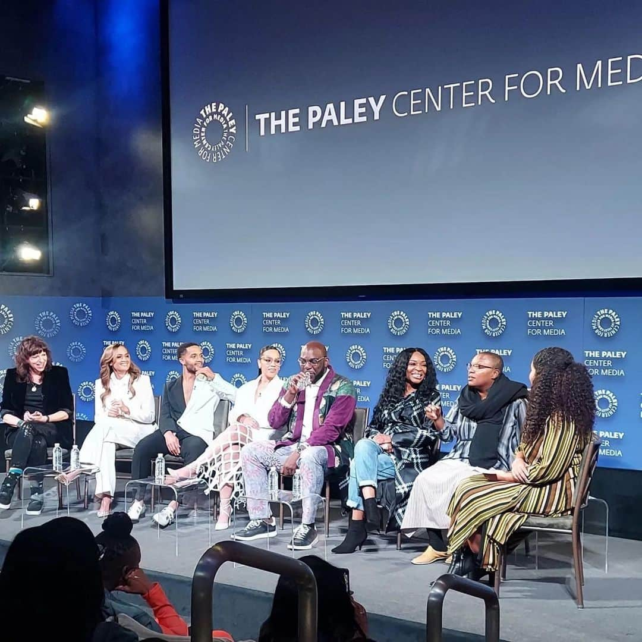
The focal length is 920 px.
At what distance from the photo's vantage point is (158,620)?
2709mm

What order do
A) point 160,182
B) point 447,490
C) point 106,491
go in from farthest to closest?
point 160,182, point 106,491, point 447,490

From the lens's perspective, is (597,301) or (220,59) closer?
(597,301)

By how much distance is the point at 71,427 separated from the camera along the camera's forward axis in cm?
641

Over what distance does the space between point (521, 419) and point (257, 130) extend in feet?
10.5

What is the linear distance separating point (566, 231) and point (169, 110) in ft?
11.4

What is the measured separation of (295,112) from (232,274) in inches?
51.9

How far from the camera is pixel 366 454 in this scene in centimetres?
505

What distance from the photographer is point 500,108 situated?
224 inches

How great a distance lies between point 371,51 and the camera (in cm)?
624

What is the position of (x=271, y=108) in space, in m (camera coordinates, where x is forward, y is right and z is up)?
(6.78, -0.36, 1.57)

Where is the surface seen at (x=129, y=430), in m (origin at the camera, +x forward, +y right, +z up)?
(6.16, -1.28, -0.73)

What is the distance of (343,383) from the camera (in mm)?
5492

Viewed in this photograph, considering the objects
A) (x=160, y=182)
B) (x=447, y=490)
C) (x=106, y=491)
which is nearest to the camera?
(x=447, y=490)

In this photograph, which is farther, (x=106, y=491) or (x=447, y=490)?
(x=106, y=491)

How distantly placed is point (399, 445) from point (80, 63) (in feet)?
15.2

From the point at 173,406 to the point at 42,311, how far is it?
2.13 m

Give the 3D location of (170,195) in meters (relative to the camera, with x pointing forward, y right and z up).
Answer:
(7.36, -1.21, 1.00)

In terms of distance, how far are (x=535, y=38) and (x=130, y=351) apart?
4097 millimetres

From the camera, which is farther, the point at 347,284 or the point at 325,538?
the point at 347,284

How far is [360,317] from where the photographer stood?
6395mm

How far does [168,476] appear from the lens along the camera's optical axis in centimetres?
545

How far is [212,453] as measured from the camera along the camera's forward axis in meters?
5.70
